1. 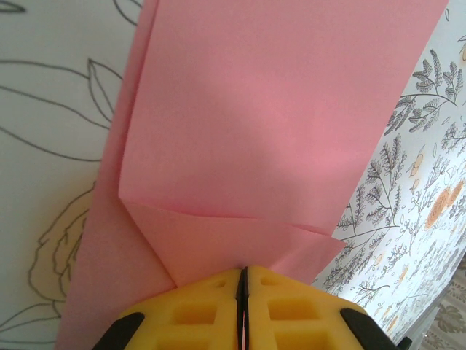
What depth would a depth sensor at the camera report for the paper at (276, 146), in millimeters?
81 mm
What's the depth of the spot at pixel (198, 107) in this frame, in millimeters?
61 mm
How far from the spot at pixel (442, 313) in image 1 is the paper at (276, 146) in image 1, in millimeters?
691 mm
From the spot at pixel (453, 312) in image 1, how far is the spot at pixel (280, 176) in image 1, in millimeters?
678 mm
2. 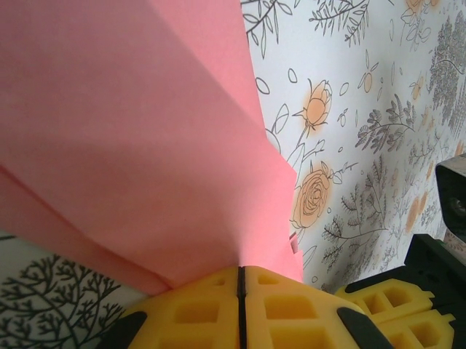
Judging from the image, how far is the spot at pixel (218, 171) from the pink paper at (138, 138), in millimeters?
26 mm
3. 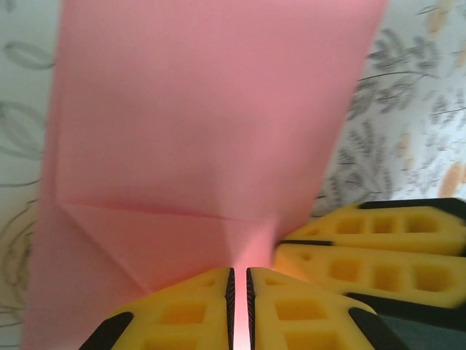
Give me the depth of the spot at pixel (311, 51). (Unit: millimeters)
96 mm
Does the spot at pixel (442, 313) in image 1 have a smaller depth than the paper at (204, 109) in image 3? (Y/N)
N
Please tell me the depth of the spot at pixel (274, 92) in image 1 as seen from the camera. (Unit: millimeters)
73 mm
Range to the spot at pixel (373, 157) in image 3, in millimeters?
142 mm
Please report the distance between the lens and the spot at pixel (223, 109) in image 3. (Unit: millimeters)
83 mm
